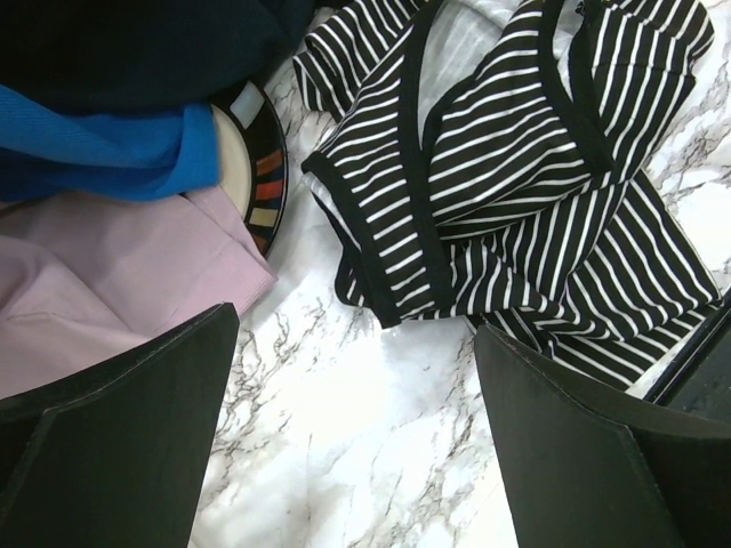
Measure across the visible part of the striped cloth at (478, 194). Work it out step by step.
True size ≈ 20.4 cm
Endpoints: (315, 194), (656, 194)
Apparent size = 656 − 315 = 341 px
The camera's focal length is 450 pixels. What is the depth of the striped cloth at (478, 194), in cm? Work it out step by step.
Depth = focal length × true size / apparent size = 450 × 20.4 / 341 = 26.9 cm
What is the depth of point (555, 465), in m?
0.08
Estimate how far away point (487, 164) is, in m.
0.23
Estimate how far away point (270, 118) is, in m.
0.31
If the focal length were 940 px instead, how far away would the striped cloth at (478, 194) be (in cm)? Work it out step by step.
Depth = focal length × true size / apparent size = 940 × 20.4 / 341 = 56.2 cm
